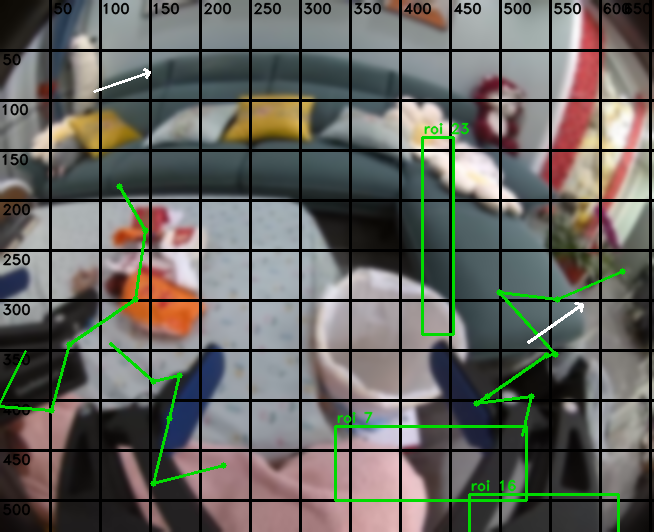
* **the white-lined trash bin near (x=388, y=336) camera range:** 53.5 cm
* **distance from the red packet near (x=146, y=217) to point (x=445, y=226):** 86.3 cm
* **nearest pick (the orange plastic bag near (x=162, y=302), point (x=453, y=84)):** The orange plastic bag near (x=162, y=302)
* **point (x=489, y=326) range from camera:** 54.5 cm
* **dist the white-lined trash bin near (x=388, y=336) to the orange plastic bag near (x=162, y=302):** 44.8 cm
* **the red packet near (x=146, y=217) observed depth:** 44.7 cm
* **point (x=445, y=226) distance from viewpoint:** 77.8 cm
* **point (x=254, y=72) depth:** 112.2 cm
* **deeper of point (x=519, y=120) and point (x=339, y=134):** Point (x=519, y=120)
